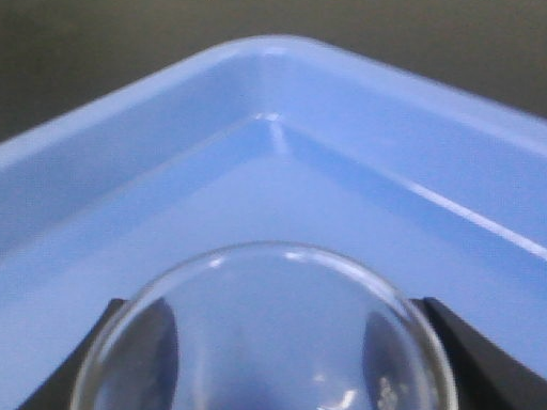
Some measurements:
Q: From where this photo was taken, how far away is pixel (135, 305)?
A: Approximately 0.096 m.
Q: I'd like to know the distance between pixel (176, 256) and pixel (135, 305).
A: Approximately 0.094 m.
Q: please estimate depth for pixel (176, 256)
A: Approximately 0.189 m.
